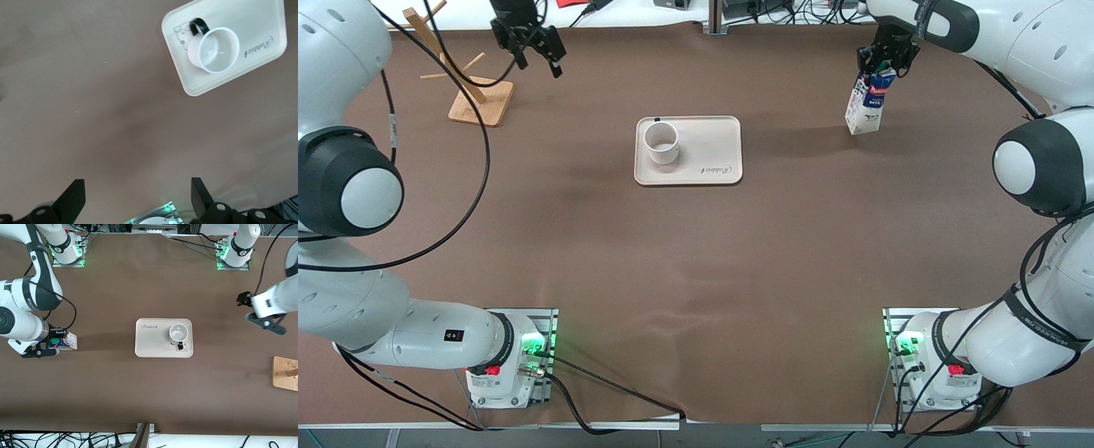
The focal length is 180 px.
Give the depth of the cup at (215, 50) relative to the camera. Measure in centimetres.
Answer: 47.0 centimeters
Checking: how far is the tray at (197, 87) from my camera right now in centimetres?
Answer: 49.6 centimeters
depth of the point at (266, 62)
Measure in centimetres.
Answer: 49.8 centimeters
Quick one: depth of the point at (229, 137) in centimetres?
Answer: 58.0 centimeters
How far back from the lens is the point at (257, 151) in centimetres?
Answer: 62.4 centimeters
